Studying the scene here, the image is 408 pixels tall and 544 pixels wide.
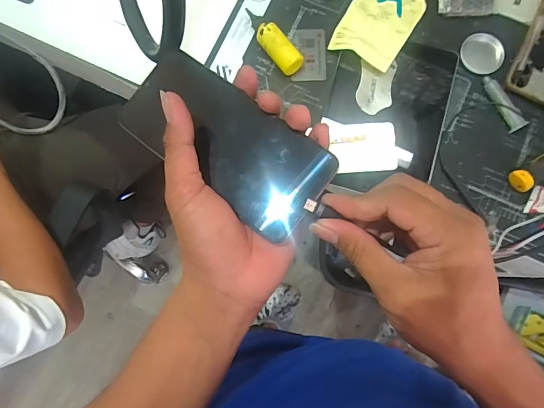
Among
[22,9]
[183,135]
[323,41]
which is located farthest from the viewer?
[22,9]

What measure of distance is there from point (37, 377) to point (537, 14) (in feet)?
5.25

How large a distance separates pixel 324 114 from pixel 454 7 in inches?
10.23

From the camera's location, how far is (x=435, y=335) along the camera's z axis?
0.758 feet

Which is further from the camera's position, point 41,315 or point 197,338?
point 41,315

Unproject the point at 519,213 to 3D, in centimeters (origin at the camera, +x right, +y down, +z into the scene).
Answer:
(35.4, 1.3, 56.7)

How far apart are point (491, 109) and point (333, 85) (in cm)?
24.1

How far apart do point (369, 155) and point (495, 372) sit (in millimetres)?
388

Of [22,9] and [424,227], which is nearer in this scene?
[424,227]

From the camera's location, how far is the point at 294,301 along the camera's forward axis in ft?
4.11

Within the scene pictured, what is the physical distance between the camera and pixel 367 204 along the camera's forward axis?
0.25 m

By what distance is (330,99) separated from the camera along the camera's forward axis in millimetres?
599

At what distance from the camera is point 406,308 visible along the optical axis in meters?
0.23

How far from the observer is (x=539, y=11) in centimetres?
62.1

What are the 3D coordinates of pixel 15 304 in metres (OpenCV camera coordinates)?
(-0.352, 0.138, 0.534)

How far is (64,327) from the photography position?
58.4 cm

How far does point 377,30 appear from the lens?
61.1cm

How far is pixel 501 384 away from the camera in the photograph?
232 mm

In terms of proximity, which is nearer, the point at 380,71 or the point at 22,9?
the point at 380,71

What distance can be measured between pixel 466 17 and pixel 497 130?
18.7 centimetres

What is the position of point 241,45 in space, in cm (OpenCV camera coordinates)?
(-4.8, -25.0, 61.7)

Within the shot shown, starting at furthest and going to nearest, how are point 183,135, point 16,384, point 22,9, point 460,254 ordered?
1. point 16,384
2. point 22,9
3. point 183,135
4. point 460,254

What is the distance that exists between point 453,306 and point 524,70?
0.53m
